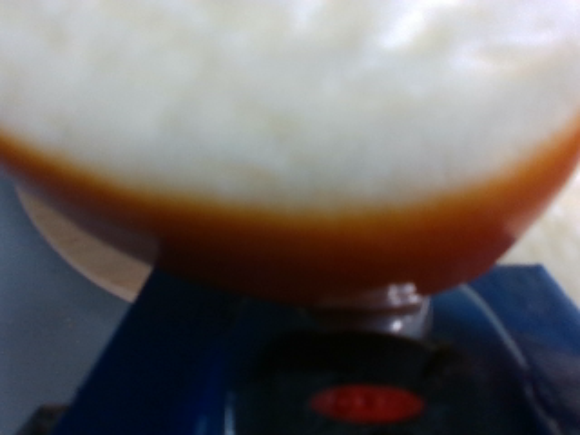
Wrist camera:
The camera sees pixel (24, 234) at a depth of 14 centimeters.
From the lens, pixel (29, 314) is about 13 centimeters away.
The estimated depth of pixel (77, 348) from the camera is 13 centimeters.
